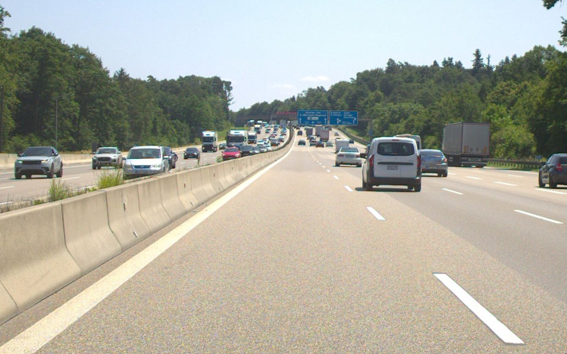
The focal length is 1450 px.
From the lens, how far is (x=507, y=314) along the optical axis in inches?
509

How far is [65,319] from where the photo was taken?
39.8 ft

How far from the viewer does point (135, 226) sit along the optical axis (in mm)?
20459

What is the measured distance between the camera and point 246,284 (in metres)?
15.3

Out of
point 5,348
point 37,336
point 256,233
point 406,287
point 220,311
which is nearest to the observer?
point 5,348

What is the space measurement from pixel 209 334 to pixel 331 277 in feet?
16.5

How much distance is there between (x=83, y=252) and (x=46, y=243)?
1.97m

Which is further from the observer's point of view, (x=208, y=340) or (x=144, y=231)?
(x=144, y=231)

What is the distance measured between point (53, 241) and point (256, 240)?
7.31 metres

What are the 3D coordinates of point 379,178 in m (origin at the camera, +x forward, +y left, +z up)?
(48.74, -3.23, -0.04)

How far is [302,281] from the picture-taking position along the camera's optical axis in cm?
1564

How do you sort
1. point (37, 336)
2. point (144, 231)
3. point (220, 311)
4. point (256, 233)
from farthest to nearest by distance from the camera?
point (256, 233)
point (144, 231)
point (220, 311)
point (37, 336)

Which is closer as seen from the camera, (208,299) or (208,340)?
(208,340)

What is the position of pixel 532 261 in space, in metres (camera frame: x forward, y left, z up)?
(18.86, -3.24, -1.10)

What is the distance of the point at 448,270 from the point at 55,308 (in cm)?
610

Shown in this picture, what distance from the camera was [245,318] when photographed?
12.4 metres

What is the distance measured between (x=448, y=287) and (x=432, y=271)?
1.86 metres

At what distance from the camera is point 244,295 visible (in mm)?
14229

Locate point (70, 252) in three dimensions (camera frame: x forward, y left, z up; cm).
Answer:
(1545, 226, -80)

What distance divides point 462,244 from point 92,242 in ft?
23.2

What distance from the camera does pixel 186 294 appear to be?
14225 millimetres

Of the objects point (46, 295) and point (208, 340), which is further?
point (46, 295)

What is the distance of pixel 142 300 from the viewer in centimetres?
1359
